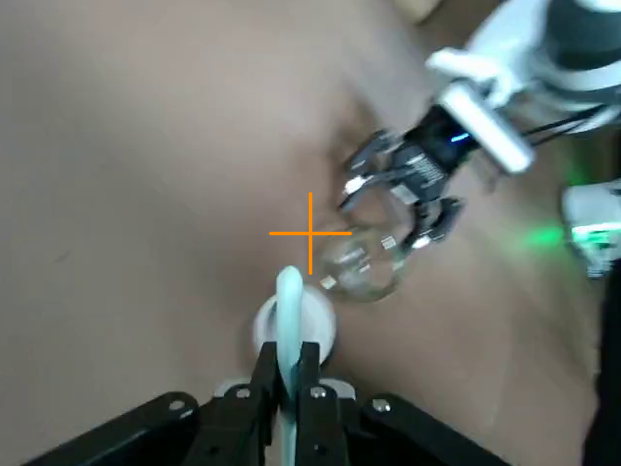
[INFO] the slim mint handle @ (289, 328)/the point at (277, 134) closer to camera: The slim mint handle @ (289, 328)
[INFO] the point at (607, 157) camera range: 1099 millimeters
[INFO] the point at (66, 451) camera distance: 84 millimeters
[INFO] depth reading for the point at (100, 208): 309 millimeters
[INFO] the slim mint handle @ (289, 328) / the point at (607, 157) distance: 1321 millimeters
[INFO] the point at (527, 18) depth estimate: 430 millimeters
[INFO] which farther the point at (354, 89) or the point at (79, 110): The point at (354, 89)
